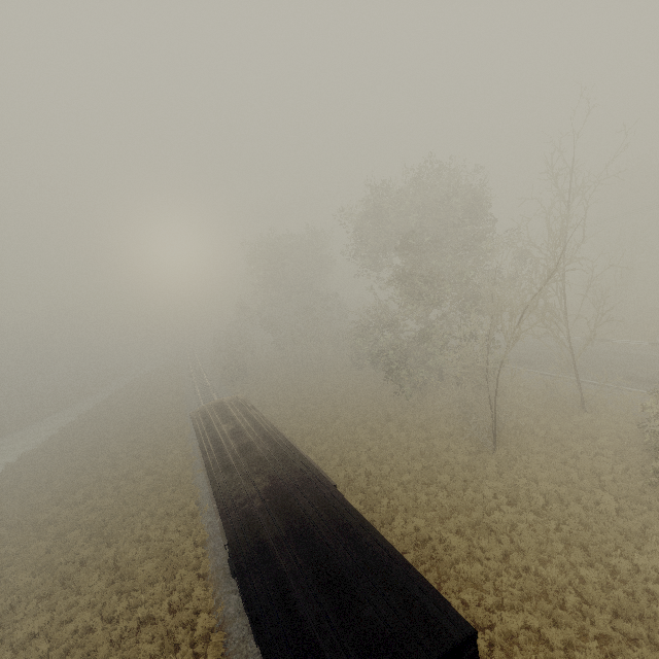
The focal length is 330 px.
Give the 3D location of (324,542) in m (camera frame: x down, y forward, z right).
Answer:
(5.37, 8.33, -0.12)

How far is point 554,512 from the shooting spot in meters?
13.9

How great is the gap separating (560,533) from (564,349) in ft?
76.1

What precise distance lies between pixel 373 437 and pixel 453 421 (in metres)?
5.81

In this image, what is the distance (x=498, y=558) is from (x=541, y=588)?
152cm

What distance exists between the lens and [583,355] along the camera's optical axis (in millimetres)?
28922

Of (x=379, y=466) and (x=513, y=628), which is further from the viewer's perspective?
(x=379, y=466)

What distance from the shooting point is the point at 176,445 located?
2920cm

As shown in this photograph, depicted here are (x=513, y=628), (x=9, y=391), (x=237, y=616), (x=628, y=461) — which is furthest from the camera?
(x=9, y=391)

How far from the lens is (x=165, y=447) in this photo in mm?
29234

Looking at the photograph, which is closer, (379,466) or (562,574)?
(562,574)

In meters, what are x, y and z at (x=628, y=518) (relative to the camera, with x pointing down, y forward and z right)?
(7.57, 13.20, 11.99)

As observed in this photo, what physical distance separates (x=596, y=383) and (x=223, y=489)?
1036 inches

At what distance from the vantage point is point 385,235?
26172 millimetres

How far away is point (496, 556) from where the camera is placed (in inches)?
497

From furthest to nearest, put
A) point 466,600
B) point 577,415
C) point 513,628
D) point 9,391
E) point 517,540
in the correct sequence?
point 9,391 > point 577,415 > point 517,540 > point 466,600 > point 513,628

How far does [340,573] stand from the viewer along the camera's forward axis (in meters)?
7.38

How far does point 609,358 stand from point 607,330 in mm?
9744

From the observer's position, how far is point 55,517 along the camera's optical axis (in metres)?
22.0

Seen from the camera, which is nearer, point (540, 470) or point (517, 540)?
point (517, 540)
